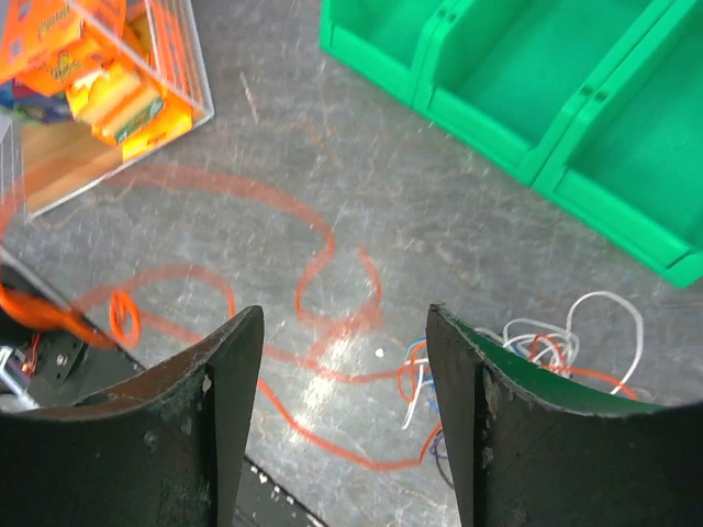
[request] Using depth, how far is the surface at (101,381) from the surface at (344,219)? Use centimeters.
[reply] About 33cm.
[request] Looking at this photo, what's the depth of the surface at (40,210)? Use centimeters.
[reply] Somewhere near 55cm.
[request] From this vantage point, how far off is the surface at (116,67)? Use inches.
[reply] I'd say 16in.
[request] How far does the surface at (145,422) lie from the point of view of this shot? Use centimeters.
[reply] I'd say 6cm.
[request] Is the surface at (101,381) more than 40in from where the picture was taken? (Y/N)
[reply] N
